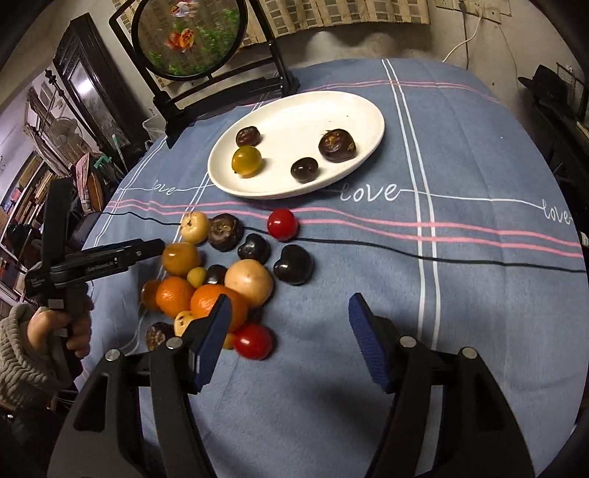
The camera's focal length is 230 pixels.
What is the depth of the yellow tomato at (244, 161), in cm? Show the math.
Physical size ≈ 4.2 cm
Edge pixels: (231, 167), (261, 156)
Apparent size = √((261 − 231)² + (167 − 156)²) = 32 px
Distance from the camera = focal length × physical size ÷ apparent size = 230 × 4.2 ÷ 32 = 30.2 cm
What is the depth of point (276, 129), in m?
0.348
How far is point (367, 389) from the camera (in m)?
0.132
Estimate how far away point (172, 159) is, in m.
0.441
